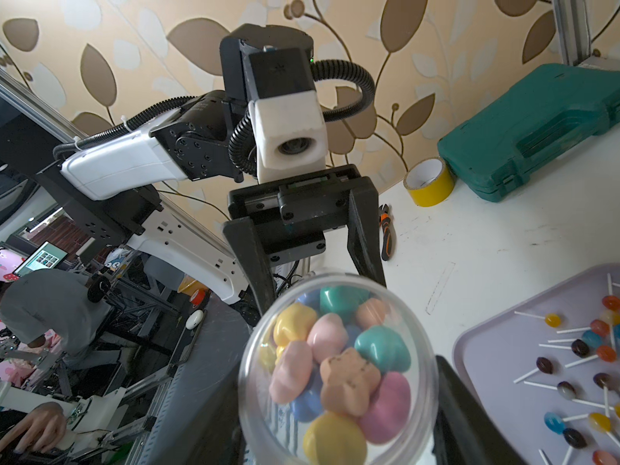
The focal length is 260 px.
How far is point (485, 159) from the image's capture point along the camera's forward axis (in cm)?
41.1

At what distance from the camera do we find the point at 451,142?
49.6cm

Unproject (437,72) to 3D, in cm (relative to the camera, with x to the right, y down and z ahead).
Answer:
(28.3, -33.0, 55.0)

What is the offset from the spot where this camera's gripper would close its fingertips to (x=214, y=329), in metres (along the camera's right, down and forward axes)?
(-0.298, 0.231, 0.743)

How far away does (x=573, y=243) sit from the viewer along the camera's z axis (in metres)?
0.302

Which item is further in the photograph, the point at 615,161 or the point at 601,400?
the point at 615,161

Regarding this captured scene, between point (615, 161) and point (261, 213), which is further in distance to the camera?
point (615, 161)

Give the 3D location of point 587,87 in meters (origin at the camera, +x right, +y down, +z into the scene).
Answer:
(0.417, -0.203, 0.353)

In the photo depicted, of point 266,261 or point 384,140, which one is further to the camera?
point 384,140

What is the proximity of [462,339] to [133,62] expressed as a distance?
79.5 cm

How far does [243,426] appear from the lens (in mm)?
76

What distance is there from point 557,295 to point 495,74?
49.1 centimetres

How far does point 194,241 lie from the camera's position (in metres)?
0.483

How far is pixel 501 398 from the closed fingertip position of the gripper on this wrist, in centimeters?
29.1

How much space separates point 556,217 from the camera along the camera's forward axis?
1.092 feet

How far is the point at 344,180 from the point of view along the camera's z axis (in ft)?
0.646

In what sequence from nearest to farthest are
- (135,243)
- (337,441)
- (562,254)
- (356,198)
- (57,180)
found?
(337,441)
(356,198)
(562,254)
(57,180)
(135,243)

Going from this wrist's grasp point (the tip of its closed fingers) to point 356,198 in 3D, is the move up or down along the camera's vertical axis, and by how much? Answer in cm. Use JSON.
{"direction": "up", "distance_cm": 7.2}

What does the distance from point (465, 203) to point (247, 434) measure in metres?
0.496

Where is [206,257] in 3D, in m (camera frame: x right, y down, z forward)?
(-0.184, 0.042, 0.489)

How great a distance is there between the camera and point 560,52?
510 millimetres

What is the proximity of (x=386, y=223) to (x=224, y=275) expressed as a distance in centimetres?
34.4

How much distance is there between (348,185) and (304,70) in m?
0.078

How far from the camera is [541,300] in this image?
0.959 feet

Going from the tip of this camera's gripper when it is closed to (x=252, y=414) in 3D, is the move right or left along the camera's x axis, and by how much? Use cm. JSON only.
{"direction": "left", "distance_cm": 2.5}

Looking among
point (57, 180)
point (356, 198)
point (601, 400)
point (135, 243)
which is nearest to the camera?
point (356, 198)

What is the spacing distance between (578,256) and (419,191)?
253mm
